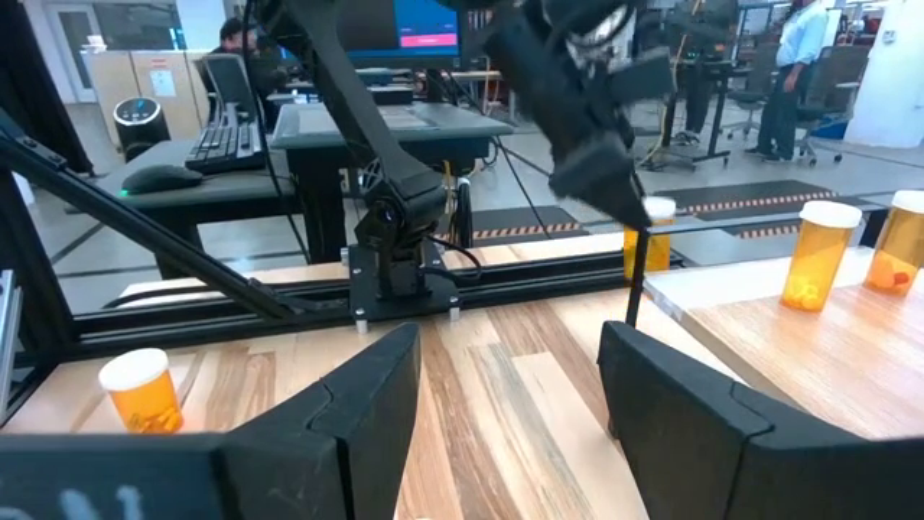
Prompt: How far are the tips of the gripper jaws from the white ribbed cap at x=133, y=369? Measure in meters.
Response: 0.389

